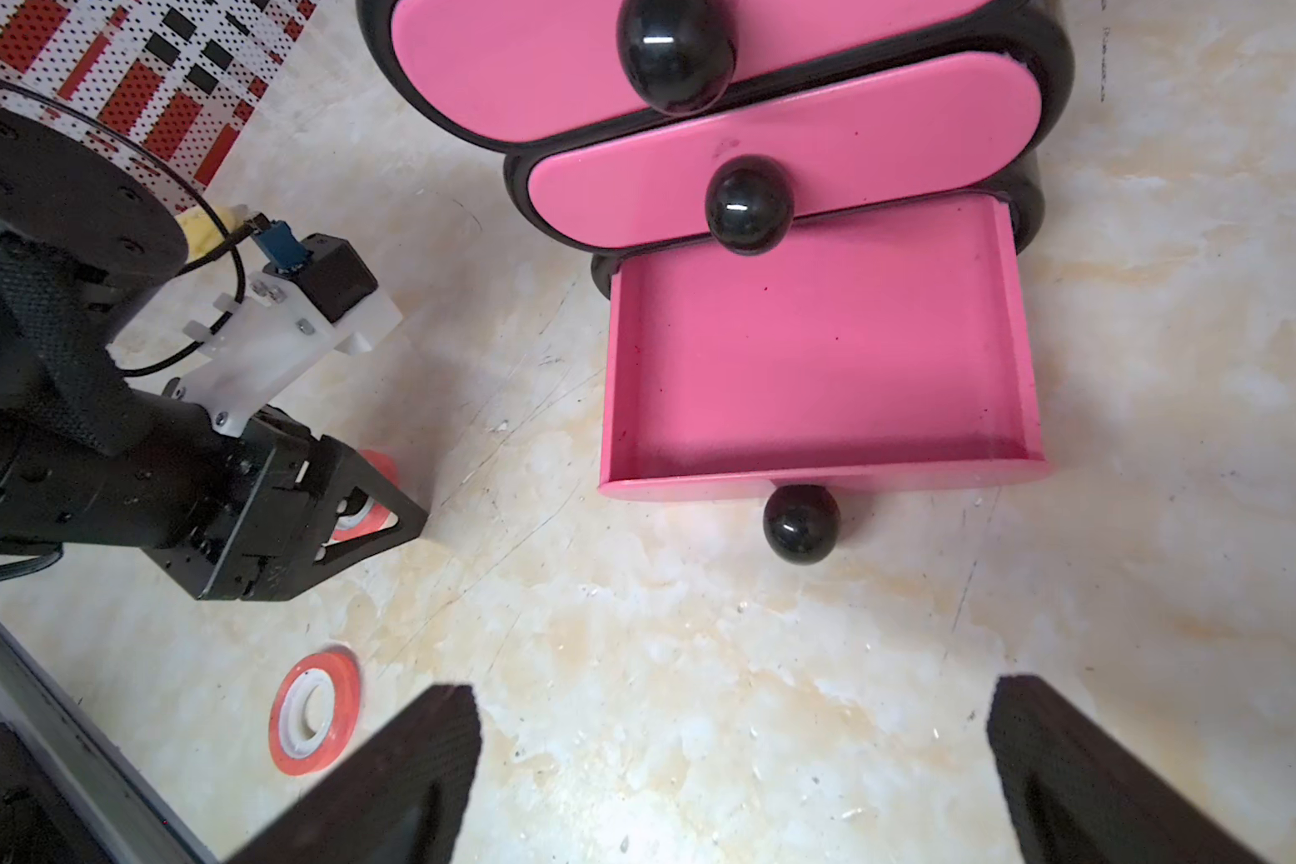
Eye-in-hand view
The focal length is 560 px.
How wide is the smaller knob @ 746,197 from the gripper's point of view?

3.0 centimeters.

What distance is the pink drawer @ 924,127 from the camera at?

17.6 centimeters.

